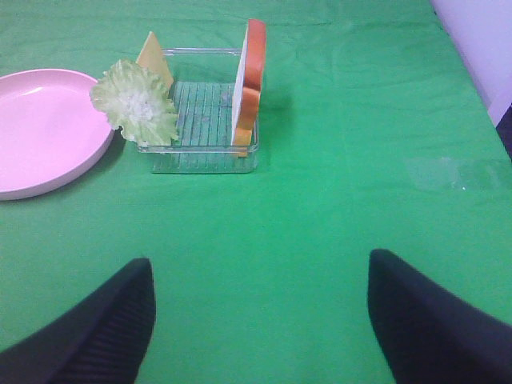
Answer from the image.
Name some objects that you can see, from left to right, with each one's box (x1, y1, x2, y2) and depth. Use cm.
1. pink plate: [0, 69, 113, 200], 48.4 cm
2. green lettuce: [90, 59, 178, 146], 44.8 cm

